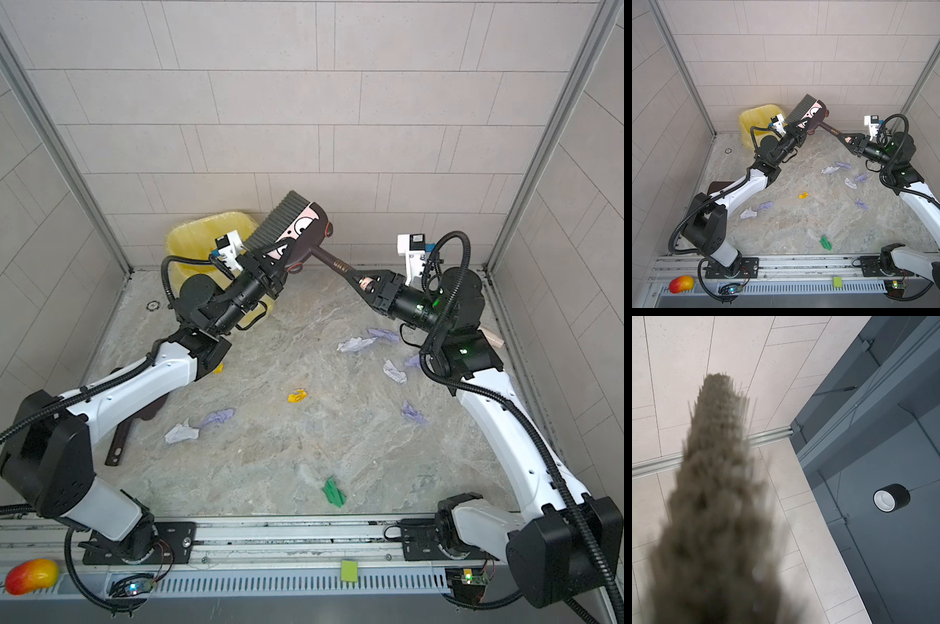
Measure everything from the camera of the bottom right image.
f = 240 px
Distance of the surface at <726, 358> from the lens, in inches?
19.1 inches
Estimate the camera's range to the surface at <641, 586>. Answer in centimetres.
55.5 centimetres
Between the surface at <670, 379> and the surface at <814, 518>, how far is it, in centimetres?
60.6 centimetres
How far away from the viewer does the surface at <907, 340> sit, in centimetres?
194.6 centimetres
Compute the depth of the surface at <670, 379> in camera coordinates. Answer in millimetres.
450 millimetres
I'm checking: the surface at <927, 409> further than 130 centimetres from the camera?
yes
